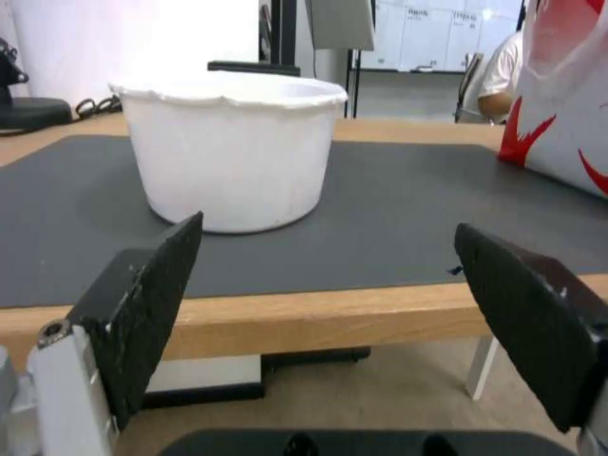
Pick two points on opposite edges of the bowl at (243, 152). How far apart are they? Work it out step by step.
True size ≈ 18.4 cm
Endpoints: (132, 146), (328, 158)
Size in pixels = √((328 - 132)² + (158 - 146)²) = 196 px
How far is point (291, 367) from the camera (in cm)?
124.3
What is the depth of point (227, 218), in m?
0.286
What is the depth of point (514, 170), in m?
0.512
